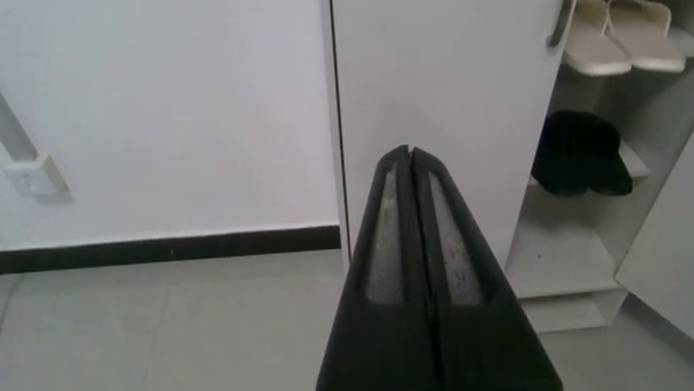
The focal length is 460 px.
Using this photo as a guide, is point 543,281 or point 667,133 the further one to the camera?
point 543,281

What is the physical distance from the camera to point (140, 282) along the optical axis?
42.17 inches

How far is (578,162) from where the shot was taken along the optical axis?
2.472 ft

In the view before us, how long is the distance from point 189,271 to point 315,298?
0.301 metres

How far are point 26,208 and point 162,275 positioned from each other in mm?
300

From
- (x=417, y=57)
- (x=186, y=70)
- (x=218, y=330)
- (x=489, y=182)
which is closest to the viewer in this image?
(x=417, y=57)

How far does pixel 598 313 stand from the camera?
3.052 feet

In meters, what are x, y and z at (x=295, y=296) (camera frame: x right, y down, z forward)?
(-0.111, 0.218, 1.024)

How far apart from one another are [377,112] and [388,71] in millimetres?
52

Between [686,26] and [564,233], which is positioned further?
[564,233]

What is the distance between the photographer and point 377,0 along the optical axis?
0.450 m

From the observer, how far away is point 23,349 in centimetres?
98.4

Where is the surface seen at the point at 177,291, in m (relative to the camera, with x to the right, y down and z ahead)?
(-0.370, 0.209, 1.051)

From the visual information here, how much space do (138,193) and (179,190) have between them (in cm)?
8.2

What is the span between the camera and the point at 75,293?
1063mm

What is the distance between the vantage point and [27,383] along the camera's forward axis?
93.6 centimetres

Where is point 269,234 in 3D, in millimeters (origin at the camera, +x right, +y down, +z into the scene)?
(-172, 86, 1062)

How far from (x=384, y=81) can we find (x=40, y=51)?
2.002ft

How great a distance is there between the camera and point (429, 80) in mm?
514

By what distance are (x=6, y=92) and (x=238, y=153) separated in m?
0.395

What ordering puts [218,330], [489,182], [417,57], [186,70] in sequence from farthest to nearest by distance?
[218,330]
[186,70]
[489,182]
[417,57]

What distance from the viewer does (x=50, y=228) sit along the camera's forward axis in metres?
1.031

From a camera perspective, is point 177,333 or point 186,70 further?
point 177,333
